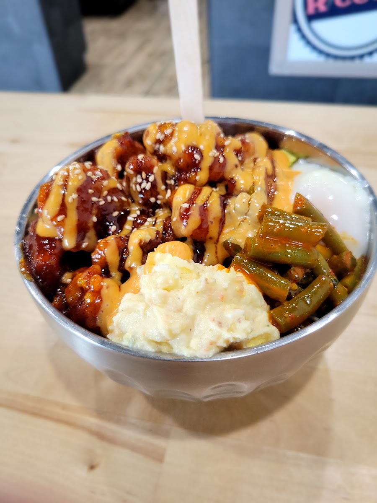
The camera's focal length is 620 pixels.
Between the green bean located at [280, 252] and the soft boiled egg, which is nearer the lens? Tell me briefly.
I'd say the green bean.
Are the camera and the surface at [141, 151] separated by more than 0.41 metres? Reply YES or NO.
NO
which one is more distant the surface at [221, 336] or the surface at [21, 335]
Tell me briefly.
The surface at [21, 335], by depth.
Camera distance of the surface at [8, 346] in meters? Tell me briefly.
Its depth is about 0.316 metres.
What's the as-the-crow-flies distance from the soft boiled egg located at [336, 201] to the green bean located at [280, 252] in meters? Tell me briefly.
Close to 0.062 metres.
